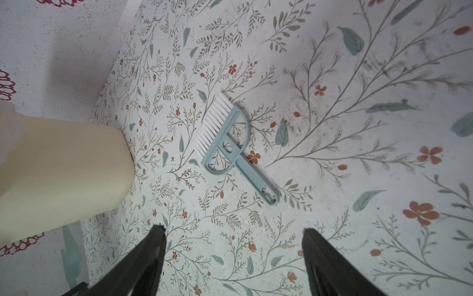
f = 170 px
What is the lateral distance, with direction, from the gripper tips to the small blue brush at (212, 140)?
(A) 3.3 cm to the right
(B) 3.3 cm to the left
(B)

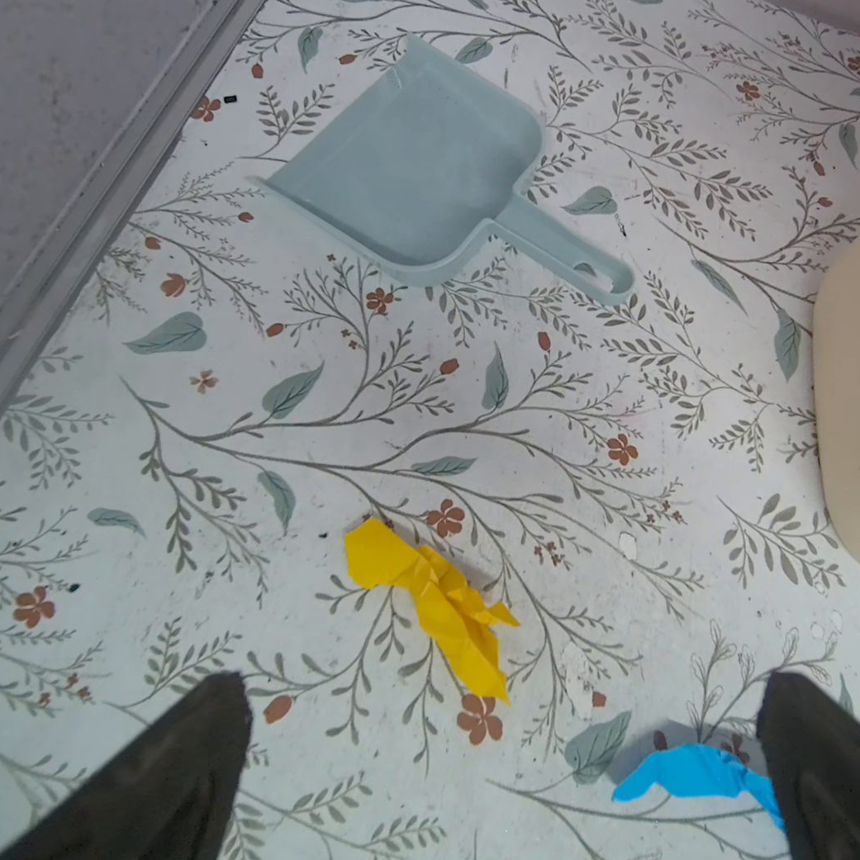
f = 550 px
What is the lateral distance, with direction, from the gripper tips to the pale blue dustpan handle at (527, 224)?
1.6 cm to the right

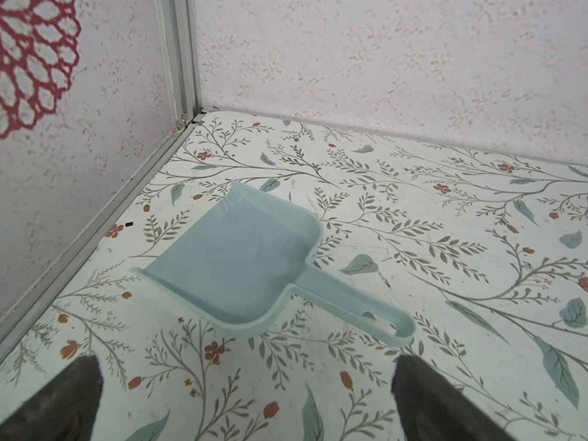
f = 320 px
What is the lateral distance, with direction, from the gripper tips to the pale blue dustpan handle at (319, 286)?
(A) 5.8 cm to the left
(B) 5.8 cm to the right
(B)

